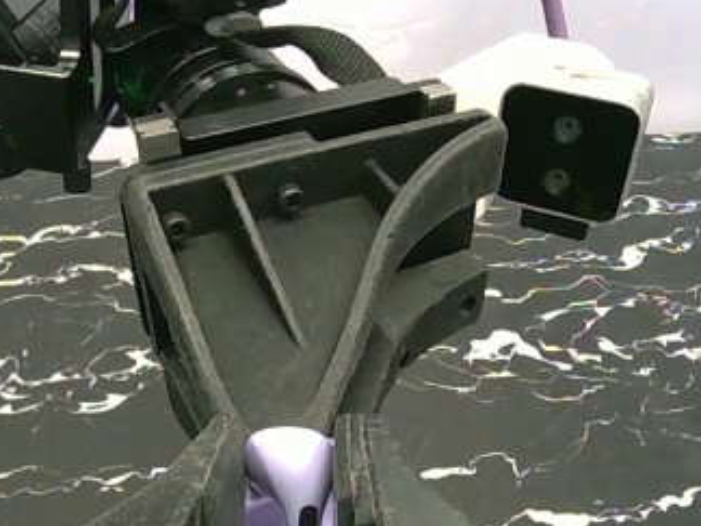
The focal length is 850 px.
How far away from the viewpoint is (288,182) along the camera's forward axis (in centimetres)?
21.3

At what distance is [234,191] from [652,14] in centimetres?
59.5

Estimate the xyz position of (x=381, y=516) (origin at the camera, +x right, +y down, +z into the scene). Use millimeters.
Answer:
(3, 28, 92)

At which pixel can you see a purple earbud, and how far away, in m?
(293, 481), 0.141 m

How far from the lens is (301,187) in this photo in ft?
0.708

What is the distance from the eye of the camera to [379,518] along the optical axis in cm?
9.3

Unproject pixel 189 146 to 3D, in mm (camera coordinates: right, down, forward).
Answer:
(-40, -29, 214)

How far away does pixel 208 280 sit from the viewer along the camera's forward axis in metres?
0.198

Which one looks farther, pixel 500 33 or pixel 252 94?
pixel 500 33

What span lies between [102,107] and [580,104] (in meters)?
0.153

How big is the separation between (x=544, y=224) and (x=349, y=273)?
0.105m

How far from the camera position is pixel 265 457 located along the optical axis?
0.467ft

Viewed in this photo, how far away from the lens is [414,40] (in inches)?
26.82

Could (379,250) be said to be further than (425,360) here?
No

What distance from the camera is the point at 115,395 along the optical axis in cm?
43.8

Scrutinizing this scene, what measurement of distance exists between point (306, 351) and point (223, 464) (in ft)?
0.198

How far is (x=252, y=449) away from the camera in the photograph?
0.144 metres

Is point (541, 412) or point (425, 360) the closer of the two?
point (541, 412)
